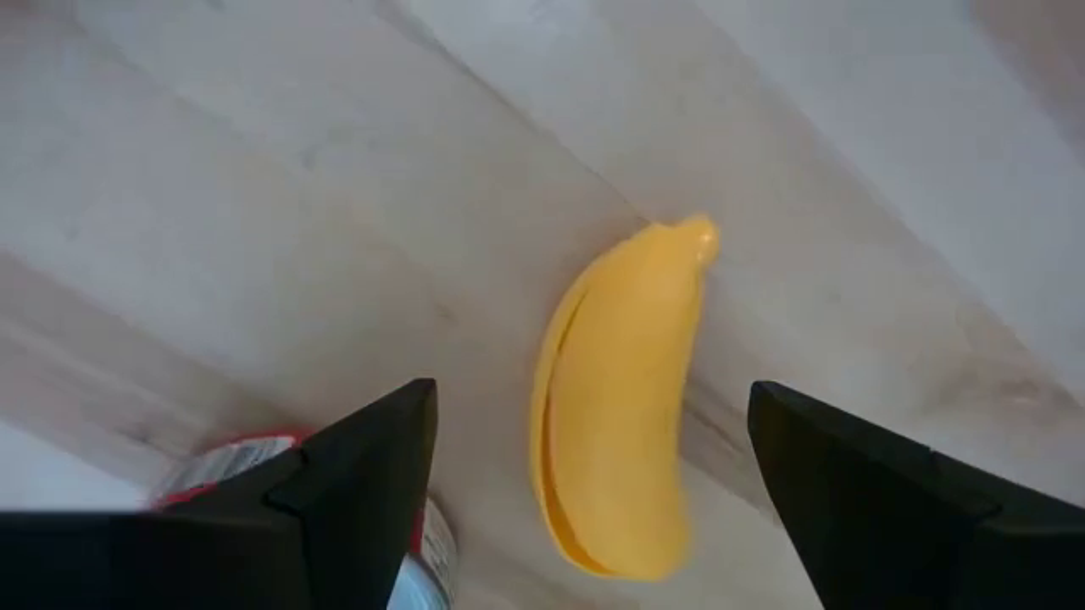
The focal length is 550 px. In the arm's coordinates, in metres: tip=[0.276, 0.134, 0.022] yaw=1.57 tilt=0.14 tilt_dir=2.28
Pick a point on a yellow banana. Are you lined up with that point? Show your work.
Yellow banana: at (619, 407)
Where the gripper would land: (582, 371)
Error right in the image ≈ 0.008 m
Error up in the image ≈ -0.007 m
Image right, in the arm's axes = (cos(yaw), sin(yaw)) = (cos(1.57), sin(1.57)) = (0.001, 1.000)
Image up, in the arm's axes = (-sin(yaw), cos(yaw)) = (-1.000, 0.001)
Move = error right × image right + error up × image up = 0.008 × (0.001, 1.000) + (-0.007) × (-1.000, 0.001) = (0.007, 0.008) m
Target = tip + move = (0.276, 0.134) + (0.007, 0.008) = (0.283, 0.142) m
Distance to move = √(0.007² + 0.008²) = 0.011 m
Lined up (within 0.02 m)? 0.011 < 0.02, so yes
